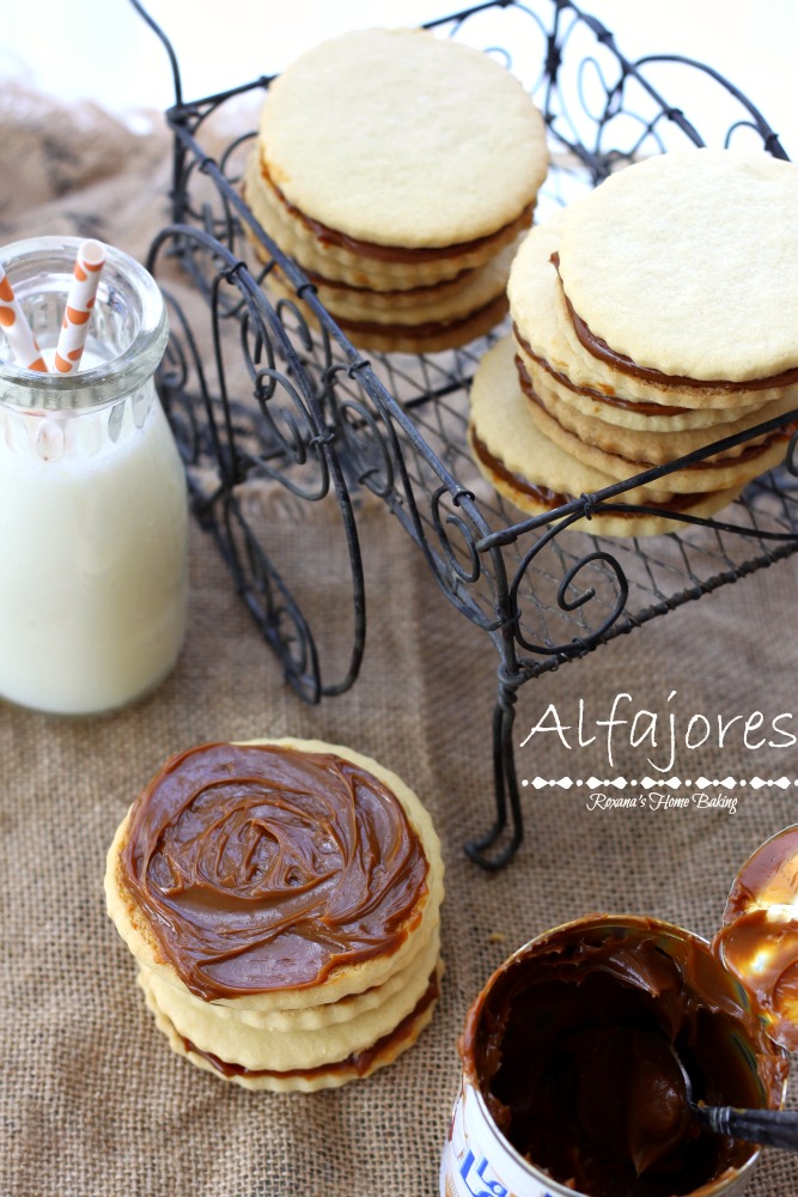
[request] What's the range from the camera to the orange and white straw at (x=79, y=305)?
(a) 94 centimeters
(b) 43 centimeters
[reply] b
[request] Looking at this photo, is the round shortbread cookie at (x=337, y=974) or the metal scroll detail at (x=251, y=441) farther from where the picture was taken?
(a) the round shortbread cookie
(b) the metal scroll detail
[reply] b
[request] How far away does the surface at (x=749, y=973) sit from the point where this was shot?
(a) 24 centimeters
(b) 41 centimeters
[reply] b
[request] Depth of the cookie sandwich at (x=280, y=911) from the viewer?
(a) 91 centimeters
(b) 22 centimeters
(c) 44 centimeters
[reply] c
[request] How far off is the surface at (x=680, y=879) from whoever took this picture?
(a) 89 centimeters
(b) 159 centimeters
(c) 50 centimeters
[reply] c
